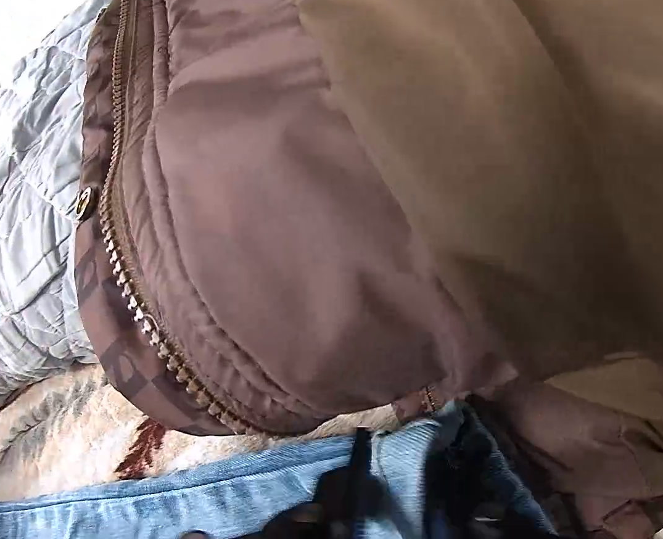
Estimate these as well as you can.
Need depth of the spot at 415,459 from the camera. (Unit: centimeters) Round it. The depth is 9cm.
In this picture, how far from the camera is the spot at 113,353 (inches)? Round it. 3in from the camera.
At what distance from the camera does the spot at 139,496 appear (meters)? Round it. 0.16m from the camera.
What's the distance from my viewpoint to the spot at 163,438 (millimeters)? The depth is 181mm.
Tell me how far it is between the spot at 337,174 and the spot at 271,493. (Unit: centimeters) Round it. They're about 15cm apart.
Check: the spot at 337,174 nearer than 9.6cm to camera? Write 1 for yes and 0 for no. 1
